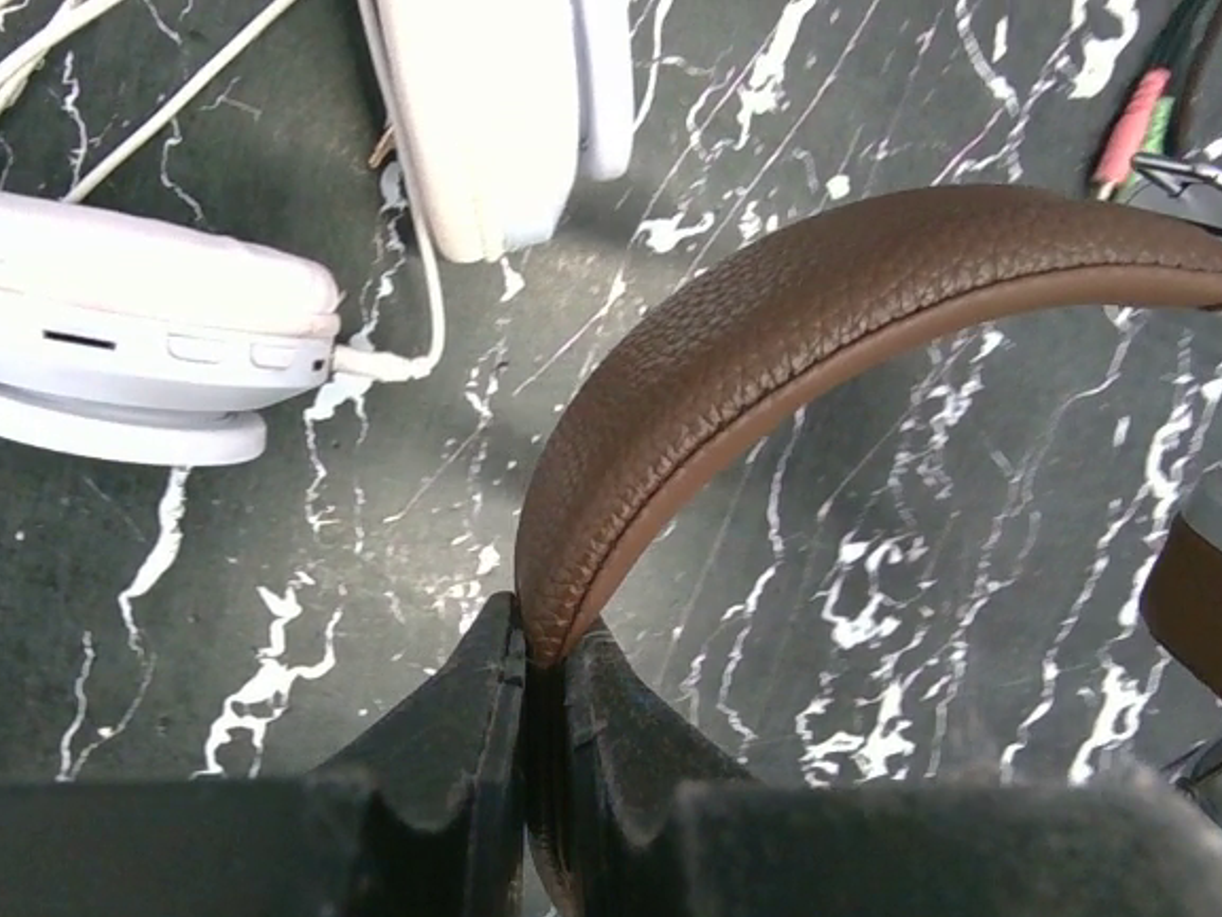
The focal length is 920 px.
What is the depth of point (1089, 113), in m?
0.283
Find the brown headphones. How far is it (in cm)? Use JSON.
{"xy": [909, 265], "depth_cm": 10.6}
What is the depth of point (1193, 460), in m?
0.333
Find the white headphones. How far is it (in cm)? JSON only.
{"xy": [104, 333], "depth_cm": 16.9}
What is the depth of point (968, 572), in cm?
32.4
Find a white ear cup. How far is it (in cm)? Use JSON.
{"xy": [473, 54], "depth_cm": 17.2}
